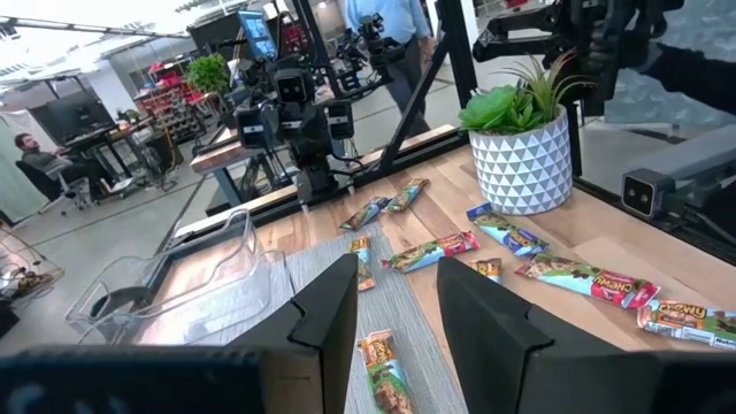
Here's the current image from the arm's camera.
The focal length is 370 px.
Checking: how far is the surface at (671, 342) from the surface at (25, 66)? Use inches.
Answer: Roughly 271.2 inches
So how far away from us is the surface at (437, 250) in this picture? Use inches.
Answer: Roughly 20.1 inches
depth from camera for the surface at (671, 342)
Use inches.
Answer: Roughly 12.0 inches
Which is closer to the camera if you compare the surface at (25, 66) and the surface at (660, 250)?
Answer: The surface at (660, 250)
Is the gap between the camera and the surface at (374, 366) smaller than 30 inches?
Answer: Yes
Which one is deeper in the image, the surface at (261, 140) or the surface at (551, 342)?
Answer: The surface at (261, 140)
